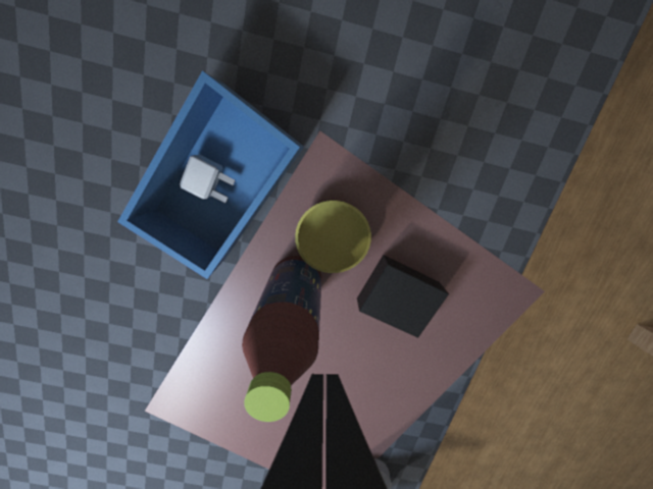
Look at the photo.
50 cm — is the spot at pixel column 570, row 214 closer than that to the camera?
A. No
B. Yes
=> A
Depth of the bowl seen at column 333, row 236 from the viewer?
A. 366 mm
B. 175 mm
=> A
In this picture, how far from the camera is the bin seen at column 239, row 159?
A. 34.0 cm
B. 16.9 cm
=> A
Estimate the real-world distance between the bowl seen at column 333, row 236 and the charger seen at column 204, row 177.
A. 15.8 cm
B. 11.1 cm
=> A
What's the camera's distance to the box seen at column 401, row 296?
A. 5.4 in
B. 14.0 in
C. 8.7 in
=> B
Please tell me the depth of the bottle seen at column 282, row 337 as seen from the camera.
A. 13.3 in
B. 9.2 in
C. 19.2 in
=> B
